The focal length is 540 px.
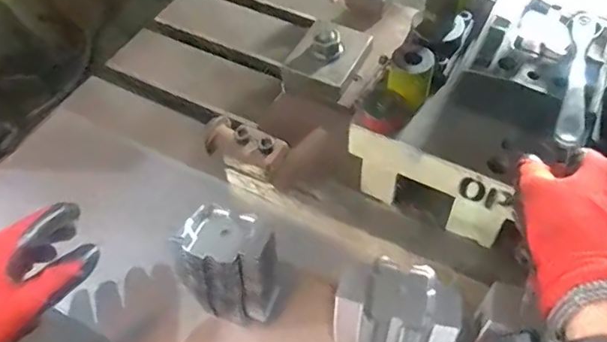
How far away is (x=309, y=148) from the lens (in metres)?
0.62

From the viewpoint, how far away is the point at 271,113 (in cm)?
67.9

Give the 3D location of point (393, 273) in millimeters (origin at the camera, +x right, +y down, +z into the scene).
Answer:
(79, 86, 471)

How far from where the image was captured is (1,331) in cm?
39.8

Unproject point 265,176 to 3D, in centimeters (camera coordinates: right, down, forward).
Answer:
(-3.8, 0.3, 58.4)

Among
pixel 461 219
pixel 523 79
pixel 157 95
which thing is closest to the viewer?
pixel 523 79

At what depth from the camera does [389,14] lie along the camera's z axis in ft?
2.40

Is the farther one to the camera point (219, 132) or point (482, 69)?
point (219, 132)

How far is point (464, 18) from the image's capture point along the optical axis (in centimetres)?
55.1

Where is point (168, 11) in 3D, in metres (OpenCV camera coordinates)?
(-0.201, -0.243, 0.801)

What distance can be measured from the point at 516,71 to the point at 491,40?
1.77 inches

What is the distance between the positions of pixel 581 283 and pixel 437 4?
318 mm

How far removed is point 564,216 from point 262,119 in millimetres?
436

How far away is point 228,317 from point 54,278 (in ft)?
0.55

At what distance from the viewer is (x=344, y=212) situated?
583 millimetres

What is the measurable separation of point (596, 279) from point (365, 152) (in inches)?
10.88

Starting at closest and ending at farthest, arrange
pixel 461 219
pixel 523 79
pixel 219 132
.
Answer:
1. pixel 523 79
2. pixel 461 219
3. pixel 219 132

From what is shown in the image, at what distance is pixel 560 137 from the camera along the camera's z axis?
36.7 centimetres

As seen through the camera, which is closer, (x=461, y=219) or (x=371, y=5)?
(x=461, y=219)

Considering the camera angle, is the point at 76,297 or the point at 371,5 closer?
the point at 76,297

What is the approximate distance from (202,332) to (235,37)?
0.42 m

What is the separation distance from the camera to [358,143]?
1.734 feet

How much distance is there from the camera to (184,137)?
2.363 ft
